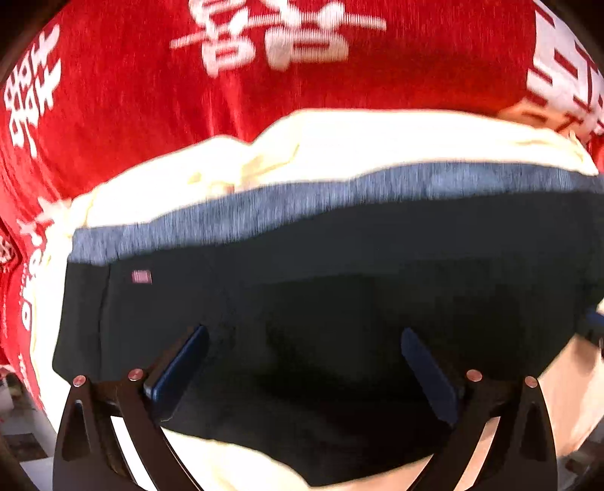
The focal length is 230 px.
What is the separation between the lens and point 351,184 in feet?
0.517

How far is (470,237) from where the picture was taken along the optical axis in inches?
5.20

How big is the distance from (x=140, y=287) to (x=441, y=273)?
23.1 centimetres

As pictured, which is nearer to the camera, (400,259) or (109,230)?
(400,259)

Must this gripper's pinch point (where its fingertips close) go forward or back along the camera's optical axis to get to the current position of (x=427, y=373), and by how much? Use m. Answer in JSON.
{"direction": "back", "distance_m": 0.053}

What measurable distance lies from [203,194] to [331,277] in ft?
0.405

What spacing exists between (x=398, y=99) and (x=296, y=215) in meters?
0.127

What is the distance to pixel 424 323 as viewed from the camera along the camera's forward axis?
12.3cm

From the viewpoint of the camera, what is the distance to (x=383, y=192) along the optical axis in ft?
0.495

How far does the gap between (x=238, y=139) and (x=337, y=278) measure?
0.132 metres

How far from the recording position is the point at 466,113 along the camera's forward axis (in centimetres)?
14.6

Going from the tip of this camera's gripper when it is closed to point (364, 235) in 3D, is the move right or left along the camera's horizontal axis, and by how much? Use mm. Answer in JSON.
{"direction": "right", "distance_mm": 40}

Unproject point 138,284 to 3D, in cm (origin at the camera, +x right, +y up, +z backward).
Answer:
(-14.3, -2.4, -16.5)

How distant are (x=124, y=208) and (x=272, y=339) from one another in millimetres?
200

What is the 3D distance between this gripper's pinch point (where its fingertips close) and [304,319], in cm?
0.2

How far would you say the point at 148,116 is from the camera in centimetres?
14.0

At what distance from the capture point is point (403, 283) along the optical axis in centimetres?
13.4

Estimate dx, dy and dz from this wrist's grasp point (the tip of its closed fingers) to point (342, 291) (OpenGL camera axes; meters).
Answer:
(0.023, 0.014, -0.008)

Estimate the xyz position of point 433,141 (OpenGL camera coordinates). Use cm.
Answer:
(10.6, 9.5, -15.2)

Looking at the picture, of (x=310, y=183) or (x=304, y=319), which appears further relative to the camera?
(x=310, y=183)

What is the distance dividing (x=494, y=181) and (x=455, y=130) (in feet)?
0.181

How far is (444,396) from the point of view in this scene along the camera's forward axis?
0.061 meters

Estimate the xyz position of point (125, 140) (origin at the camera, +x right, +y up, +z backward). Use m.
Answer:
(-0.169, 0.111, -0.151)

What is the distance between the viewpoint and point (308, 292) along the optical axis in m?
0.138

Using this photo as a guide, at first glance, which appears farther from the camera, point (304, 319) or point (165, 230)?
point (165, 230)
